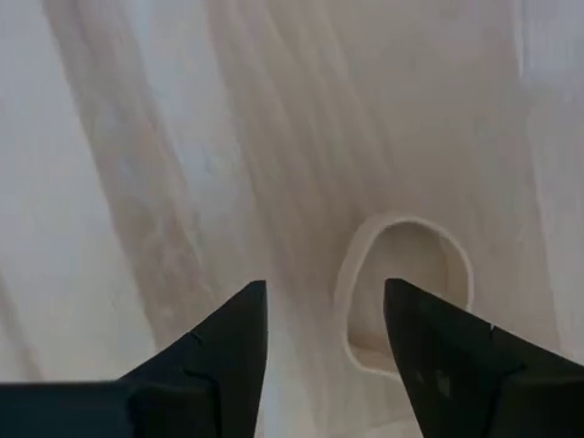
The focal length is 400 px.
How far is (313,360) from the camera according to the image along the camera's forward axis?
135mm

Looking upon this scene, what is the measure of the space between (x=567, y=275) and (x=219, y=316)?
12.5 cm

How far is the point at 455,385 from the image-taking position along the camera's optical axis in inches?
2.74

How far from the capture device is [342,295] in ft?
0.423

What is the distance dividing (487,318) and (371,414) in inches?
2.08

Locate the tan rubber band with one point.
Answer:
(347, 292)

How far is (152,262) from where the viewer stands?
0.418ft

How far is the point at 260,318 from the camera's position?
8.8 cm

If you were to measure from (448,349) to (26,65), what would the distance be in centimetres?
13.8

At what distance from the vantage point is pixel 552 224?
0.442ft

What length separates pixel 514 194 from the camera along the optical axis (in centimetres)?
13.2

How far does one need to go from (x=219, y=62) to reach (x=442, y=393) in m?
0.107

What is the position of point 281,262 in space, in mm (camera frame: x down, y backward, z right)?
(14, -130, -3)

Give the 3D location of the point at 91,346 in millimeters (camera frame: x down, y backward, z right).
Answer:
(43, -129, -67)

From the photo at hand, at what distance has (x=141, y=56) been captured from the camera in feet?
0.391
